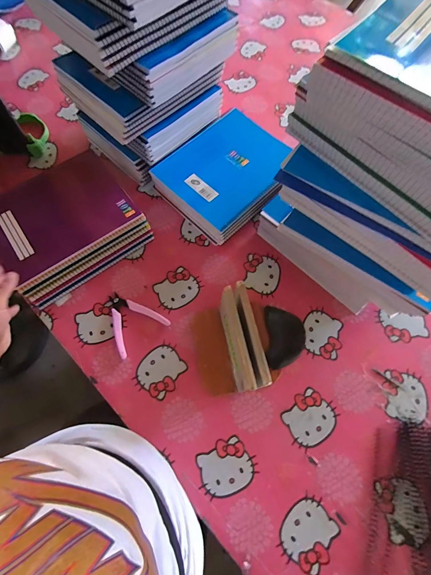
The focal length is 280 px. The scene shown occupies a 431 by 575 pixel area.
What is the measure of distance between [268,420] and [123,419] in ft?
0.772

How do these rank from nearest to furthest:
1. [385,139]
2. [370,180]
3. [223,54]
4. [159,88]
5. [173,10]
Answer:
[385,139], [370,180], [173,10], [159,88], [223,54]

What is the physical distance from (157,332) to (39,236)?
0.371 m

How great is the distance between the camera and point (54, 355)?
1.348 m

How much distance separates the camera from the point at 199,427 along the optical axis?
452mm

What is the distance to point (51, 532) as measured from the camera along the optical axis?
0.646ft

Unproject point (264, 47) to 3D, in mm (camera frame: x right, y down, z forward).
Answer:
(138, -675, 790)

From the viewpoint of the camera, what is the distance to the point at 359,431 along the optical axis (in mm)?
447

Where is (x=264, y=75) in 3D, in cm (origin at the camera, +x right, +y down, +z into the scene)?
(13.2, -56.4, 74.7)

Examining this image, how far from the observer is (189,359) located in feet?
1.593

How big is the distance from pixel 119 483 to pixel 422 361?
0.505 metres

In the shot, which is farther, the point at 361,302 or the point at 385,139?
the point at 361,302

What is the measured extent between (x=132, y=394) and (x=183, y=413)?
90 millimetres

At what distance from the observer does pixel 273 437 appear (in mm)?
447

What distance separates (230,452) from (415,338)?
380 mm

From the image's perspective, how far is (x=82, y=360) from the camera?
0.489 metres

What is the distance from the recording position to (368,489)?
41.9 cm

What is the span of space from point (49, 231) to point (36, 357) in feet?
3.175

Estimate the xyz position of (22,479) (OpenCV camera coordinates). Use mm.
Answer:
(-159, 158, 230)

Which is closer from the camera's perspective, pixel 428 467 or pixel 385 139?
pixel 385 139

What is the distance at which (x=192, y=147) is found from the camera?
62.3 cm

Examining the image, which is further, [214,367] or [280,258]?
[280,258]

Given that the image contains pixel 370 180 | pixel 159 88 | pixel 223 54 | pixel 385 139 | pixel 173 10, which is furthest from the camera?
pixel 223 54
